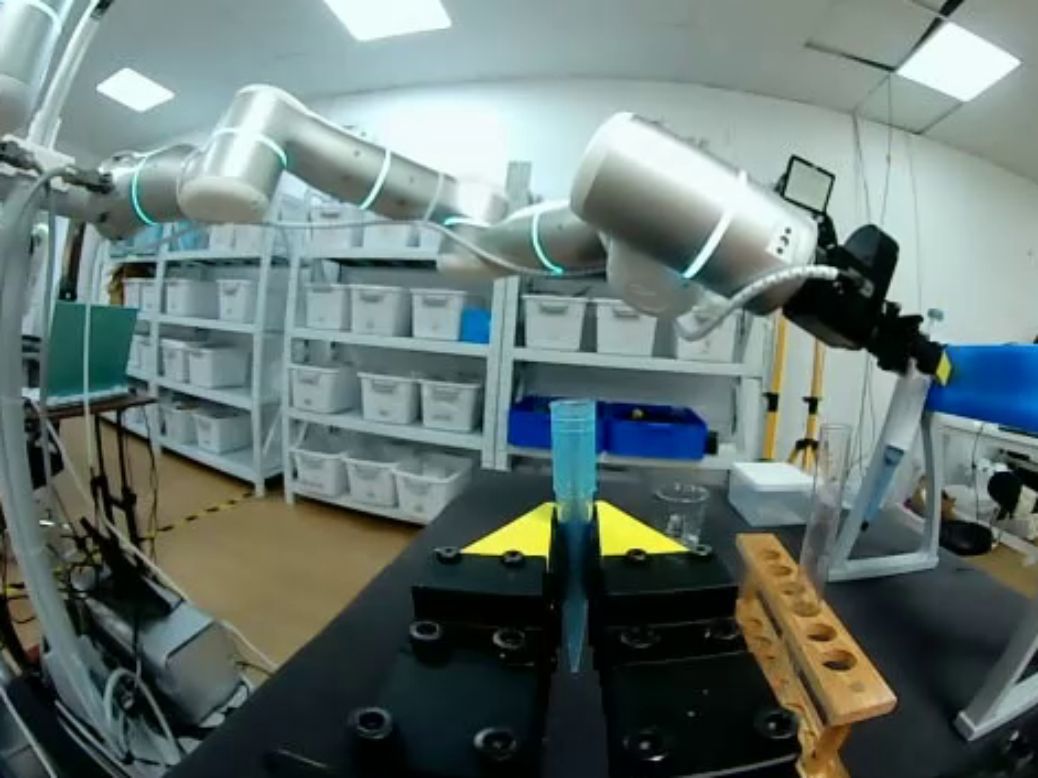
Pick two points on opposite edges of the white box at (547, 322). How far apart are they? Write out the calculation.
Physical size ≈ 25.1 cm
Edges: (525, 322), (582, 322)
Apparent size = 582 − 525 = 57 px
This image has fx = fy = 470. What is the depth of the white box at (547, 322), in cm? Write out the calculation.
Distance from the camera = focal length × physical size / apparent size = 470 × 25.1 / 57 = 207.0 cm
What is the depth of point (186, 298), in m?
2.185
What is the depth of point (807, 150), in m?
2.448
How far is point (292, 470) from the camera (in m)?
2.125
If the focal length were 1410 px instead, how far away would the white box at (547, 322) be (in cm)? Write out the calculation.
Distance from the camera = focal length × physical size / apparent size = 1410 × 25.1 / 57 = 620.9 cm
